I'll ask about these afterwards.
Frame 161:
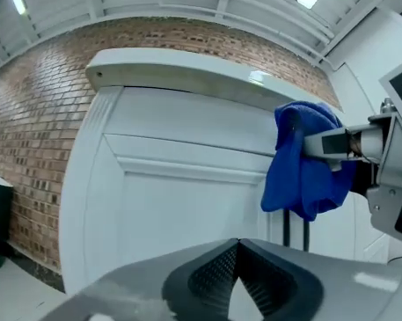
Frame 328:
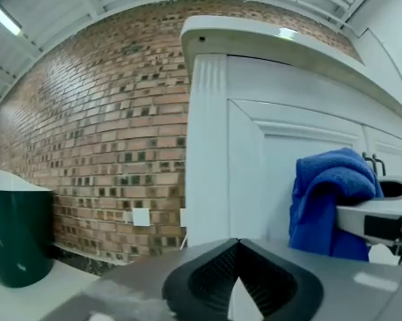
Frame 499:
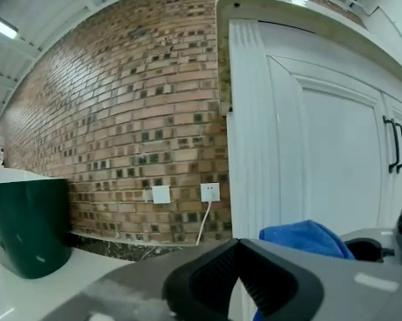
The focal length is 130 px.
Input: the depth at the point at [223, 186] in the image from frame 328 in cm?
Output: Looks like 15.4cm.
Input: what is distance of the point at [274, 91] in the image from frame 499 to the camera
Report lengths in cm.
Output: 14.9cm, roughly.
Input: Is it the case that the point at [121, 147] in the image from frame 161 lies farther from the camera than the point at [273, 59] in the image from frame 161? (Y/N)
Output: N
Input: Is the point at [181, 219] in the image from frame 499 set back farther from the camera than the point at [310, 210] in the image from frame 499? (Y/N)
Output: Y
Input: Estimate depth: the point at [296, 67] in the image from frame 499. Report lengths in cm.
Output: Estimated at 14.5cm.
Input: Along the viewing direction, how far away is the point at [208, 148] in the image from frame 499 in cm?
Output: I'd estimate 62.9cm.
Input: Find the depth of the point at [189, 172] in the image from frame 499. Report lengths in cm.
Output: 63.6cm, roughly.
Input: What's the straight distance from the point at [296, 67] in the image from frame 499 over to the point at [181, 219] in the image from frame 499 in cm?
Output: 69.0cm
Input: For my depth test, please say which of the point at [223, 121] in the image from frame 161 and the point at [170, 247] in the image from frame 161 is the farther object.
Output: I think the point at [223, 121] in the image from frame 161.
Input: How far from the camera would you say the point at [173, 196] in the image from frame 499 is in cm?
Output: It's 64.2cm away.
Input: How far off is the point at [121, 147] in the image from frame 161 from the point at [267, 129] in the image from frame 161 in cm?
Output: roughly 22.9cm
